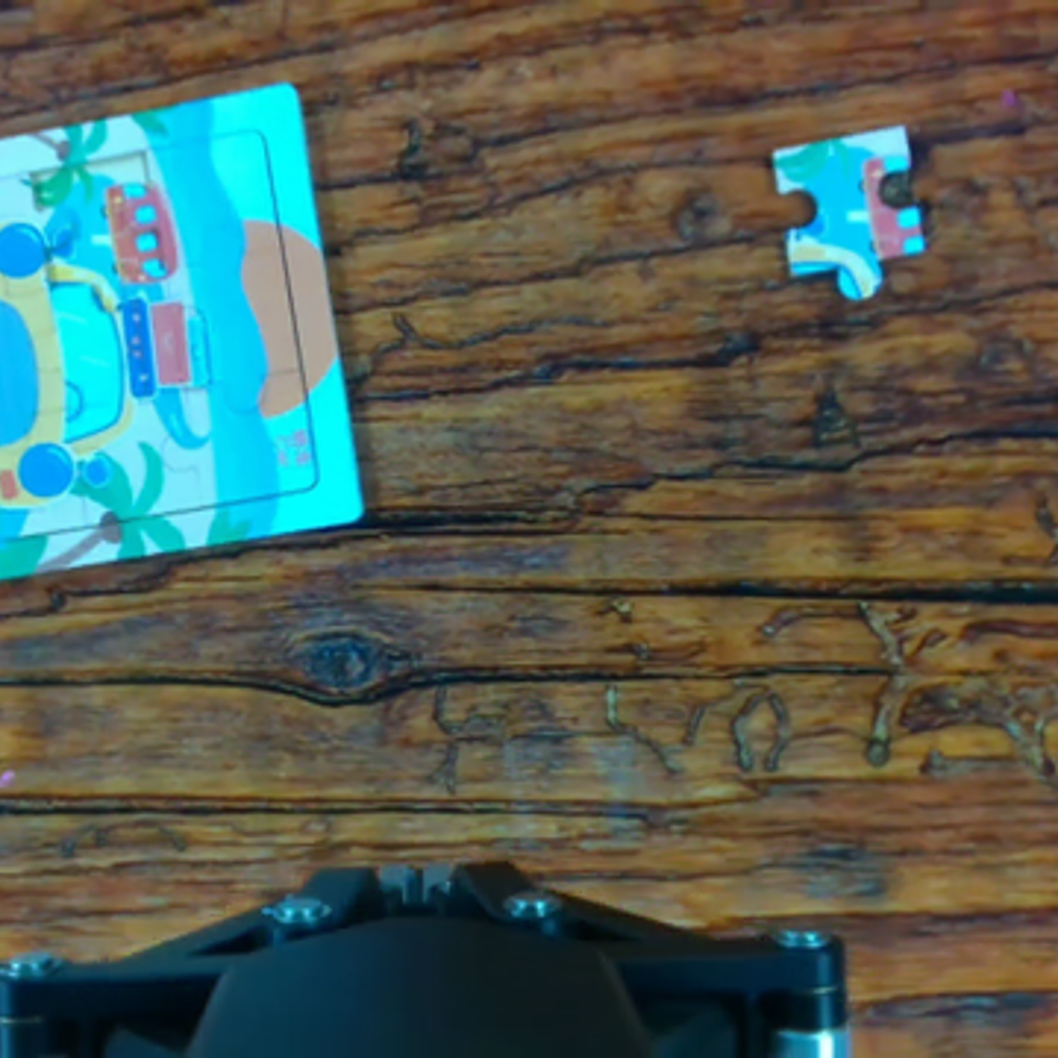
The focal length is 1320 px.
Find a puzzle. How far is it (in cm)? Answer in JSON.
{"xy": [862, 233], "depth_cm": 42.7}
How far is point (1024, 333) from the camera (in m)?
0.424
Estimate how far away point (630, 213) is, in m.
0.438
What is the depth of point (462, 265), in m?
0.446
